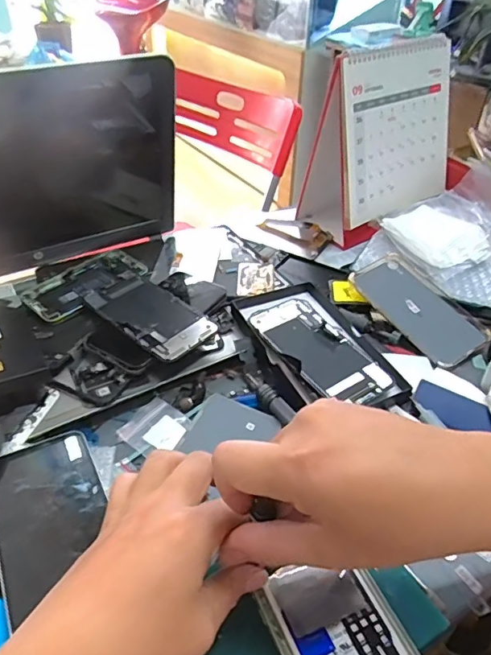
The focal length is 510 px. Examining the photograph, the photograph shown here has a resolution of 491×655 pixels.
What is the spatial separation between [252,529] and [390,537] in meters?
0.079

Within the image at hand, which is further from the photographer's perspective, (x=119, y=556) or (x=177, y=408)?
(x=177, y=408)

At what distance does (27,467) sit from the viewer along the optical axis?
39.2cm

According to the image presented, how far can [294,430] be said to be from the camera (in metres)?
0.254

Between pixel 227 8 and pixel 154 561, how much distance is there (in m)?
2.670

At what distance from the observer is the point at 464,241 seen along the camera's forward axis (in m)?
0.590

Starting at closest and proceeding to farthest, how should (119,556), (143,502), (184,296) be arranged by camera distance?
1. (119,556)
2. (143,502)
3. (184,296)

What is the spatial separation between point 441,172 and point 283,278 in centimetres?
32.0

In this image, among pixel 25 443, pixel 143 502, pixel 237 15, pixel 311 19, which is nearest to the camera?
pixel 143 502

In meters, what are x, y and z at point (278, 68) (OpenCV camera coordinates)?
(0.143, -1.110, 2.202)

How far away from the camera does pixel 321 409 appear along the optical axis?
261 mm

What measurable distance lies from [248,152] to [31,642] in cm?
100.5

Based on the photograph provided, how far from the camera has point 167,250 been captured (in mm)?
623

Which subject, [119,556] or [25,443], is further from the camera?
[25,443]

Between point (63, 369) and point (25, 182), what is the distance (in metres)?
0.340

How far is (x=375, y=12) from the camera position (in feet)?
7.369

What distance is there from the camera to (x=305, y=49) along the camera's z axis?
202.8 cm

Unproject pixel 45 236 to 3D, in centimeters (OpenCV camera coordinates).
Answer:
(-26.9, -12.1, 68.2)

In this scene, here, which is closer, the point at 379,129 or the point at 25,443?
the point at 25,443

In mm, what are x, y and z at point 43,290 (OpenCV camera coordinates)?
(-219, -40, 550)

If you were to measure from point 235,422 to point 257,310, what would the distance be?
137mm

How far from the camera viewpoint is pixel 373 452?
23.9 cm

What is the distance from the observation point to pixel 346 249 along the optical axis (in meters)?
0.693
